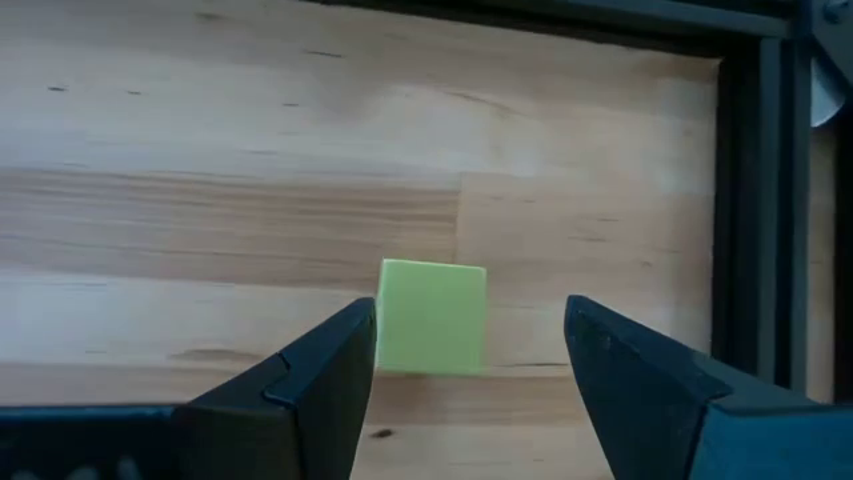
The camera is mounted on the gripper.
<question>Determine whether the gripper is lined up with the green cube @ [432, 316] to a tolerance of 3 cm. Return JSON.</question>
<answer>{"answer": true}</answer>
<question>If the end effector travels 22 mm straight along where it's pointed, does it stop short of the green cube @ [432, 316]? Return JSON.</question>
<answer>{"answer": false}</answer>
